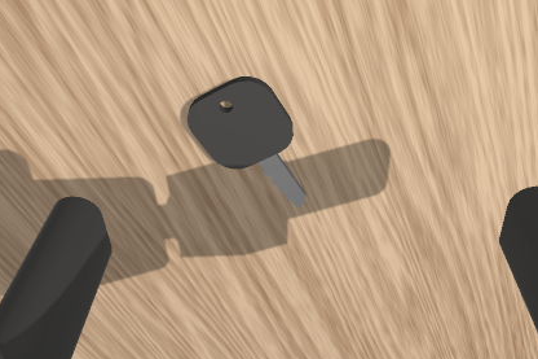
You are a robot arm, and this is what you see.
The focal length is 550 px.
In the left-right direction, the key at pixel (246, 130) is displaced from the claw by 17 mm to the left.
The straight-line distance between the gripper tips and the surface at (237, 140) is 40 mm.
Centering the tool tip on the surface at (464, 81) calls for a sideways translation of 48 mm to the right.
